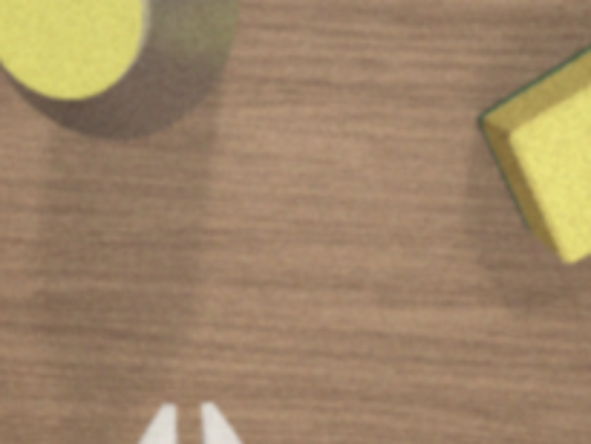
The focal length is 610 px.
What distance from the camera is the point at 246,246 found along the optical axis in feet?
1.012

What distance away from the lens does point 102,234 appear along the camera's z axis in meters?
0.298

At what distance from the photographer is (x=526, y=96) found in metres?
0.286

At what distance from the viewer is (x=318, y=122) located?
293 millimetres
